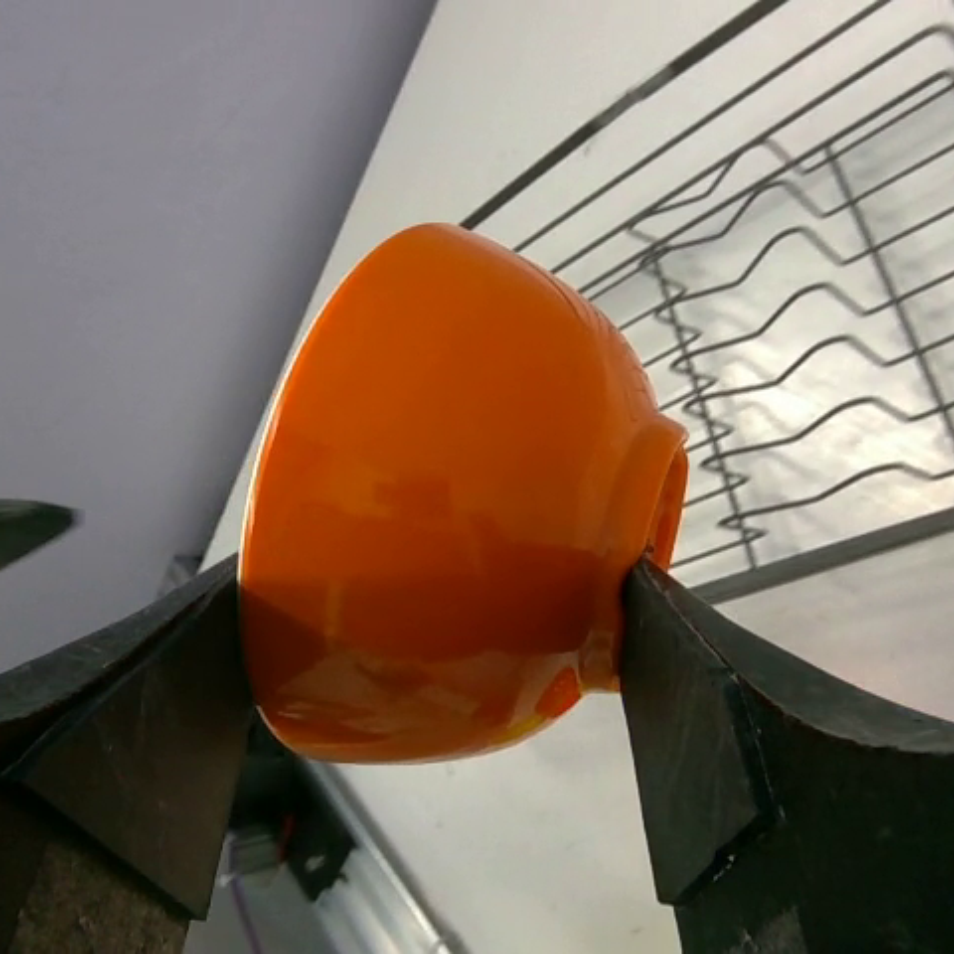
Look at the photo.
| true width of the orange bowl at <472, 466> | 62 mm |
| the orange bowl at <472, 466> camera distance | 121 mm |
